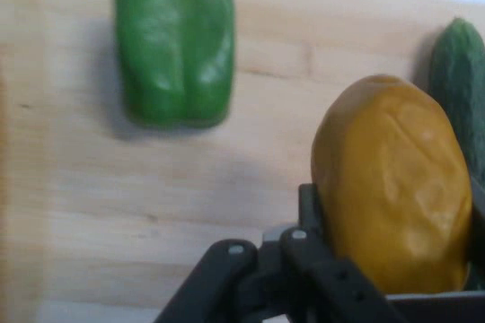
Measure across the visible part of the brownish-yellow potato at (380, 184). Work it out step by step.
Real size ≈ 4.5 cm
Edges: (316, 186), (470, 182)
Size in pixels = sqrt((470 - 316)^2 + (186 - 182)^2) = 154 px
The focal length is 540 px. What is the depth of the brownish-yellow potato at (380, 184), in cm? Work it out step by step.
Depth = focal length * real size / size in pixels = 540 * 4.5 / 154 = 15.8 cm
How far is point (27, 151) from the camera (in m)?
0.31
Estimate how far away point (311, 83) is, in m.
0.35
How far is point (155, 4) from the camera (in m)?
0.28
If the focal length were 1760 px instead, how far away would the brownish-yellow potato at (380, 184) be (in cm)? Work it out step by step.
Depth = focal length * real size / size in pixels = 1760 * 4.5 / 154 = 51.4 cm
